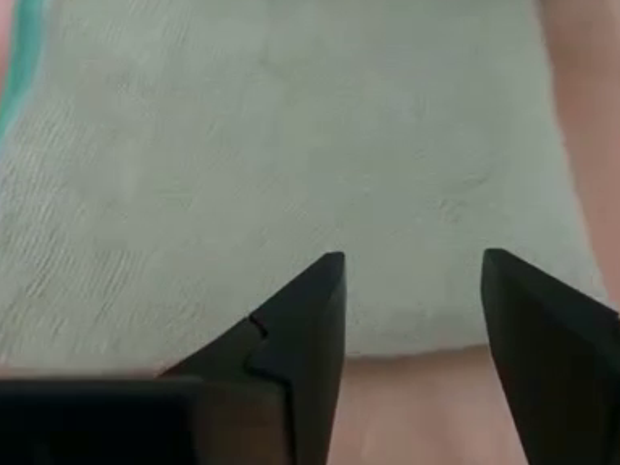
1. How far is the sage green towel seen at (275, 107) from my fingertips?
Roughly 10.8 centimeters.
